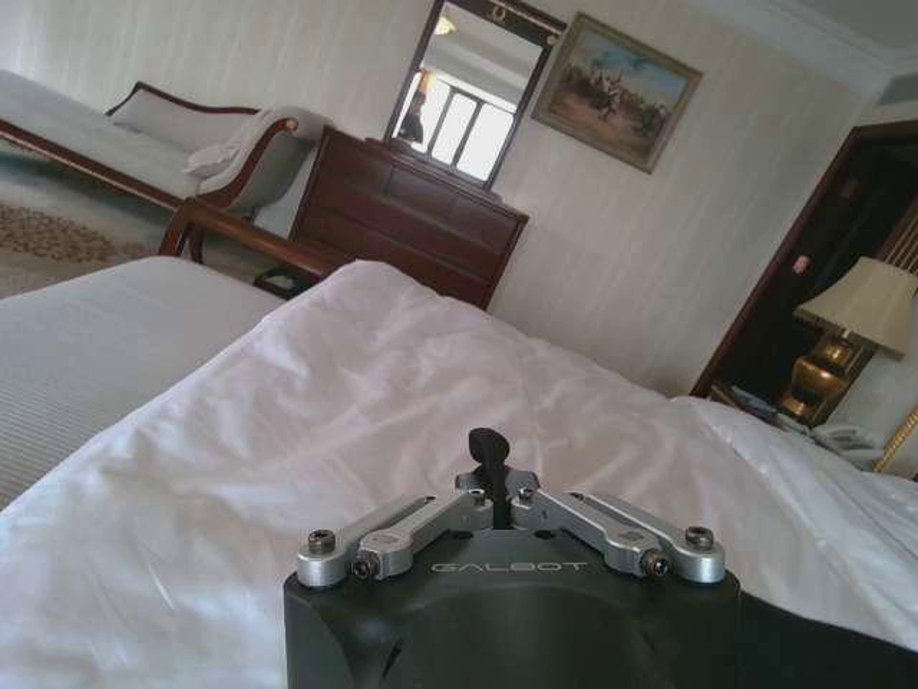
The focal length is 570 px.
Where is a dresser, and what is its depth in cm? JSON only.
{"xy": [377, 204], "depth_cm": 301.9}
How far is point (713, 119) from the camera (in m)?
3.32
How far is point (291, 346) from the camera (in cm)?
83.8
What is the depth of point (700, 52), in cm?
320.7
